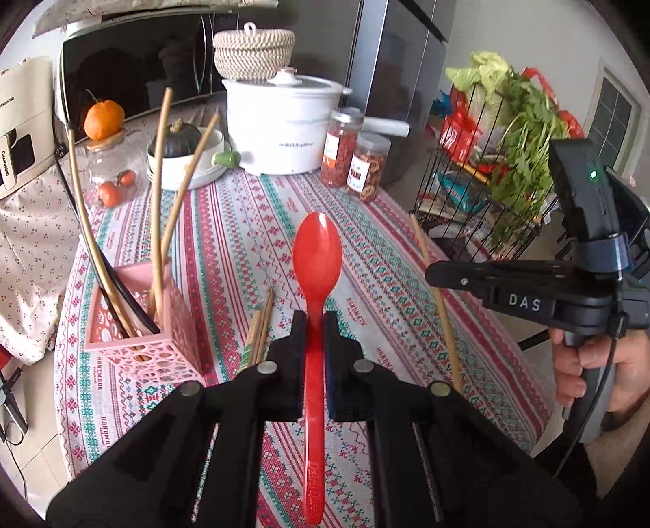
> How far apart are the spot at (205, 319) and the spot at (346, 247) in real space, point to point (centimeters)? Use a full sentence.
A string stretched from the spot at (205, 319) to the spot at (346, 247) would measure 21.5 centimeters.
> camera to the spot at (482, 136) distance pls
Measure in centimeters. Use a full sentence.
Along the camera's viewing axis, the spot at (482, 136) is 36.0 centimeters out.
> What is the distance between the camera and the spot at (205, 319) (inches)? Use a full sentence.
Looking through the camera, the spot at (205, 319) is about 9.9 inches away.
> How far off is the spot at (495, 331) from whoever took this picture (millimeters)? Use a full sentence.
Seen from the camera, the spot at (495, 331) lies at a depth of 273 millimeters.
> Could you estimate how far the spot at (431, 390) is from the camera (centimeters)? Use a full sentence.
Looking through the camera, the spot at (431, 390) is about 6.4 centimeters away.
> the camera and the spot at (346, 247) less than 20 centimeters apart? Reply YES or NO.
NO.
